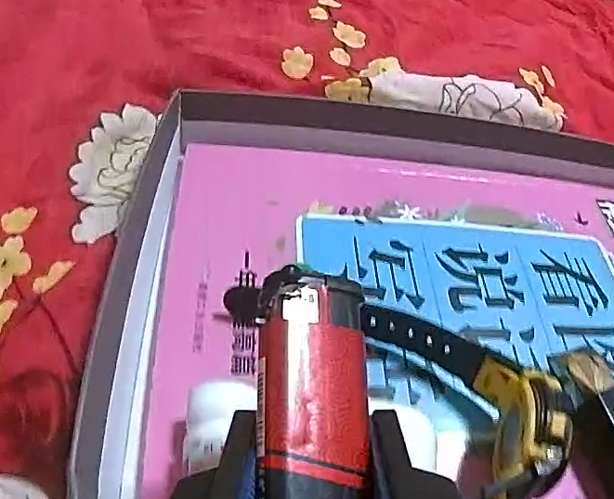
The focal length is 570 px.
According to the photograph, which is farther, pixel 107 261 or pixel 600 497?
pixel 107 261

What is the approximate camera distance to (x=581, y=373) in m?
0.202

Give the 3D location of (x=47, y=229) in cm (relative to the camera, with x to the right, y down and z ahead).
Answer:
(-11.8, -1.0, 24.1)

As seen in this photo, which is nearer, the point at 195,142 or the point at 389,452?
the point at 389,452

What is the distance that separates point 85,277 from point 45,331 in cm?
3.1

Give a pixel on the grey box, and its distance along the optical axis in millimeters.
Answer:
(418, 120), 297 millimeters

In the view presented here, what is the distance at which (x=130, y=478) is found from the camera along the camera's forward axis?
0.570 feet

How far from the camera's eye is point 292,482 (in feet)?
0.322

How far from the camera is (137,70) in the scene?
0.318 m

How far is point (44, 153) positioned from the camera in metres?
0.269

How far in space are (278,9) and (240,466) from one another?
350mm

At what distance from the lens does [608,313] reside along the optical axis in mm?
252

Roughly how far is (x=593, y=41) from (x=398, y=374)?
0.436 metres

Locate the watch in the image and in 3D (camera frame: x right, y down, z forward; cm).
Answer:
(520, 422), at (6.9, 5.5, 16.9)

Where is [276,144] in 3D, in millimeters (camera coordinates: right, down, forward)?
(-16, -56, 299)

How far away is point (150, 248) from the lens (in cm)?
23.3

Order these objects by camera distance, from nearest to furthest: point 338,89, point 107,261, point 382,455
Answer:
point 382,455, point 107,261, point 338,89

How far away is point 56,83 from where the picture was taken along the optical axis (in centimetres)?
31.2
